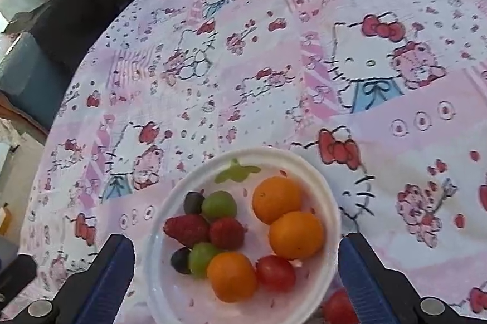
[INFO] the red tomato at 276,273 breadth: 3.1 centimetres
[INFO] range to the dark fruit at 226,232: 30.1 centimetres
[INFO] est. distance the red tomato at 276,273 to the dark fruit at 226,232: 6.3 centimetres
